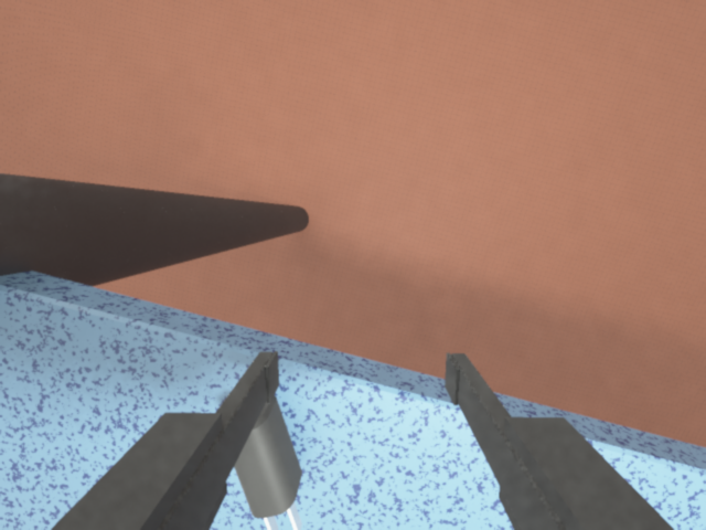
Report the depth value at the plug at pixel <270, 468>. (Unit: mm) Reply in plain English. The plug at pixel <270, 468> has a depth from the camera of 144 mm.
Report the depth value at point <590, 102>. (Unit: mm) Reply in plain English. Point <590, 102> has a depth from the camera of 1001 mm.
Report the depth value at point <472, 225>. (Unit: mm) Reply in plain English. Point <472, 225> has a depth from the camera of 1078 mm.
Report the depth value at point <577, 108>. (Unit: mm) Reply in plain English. Point <577, 108> has a depth from the camera of 1005 mm.
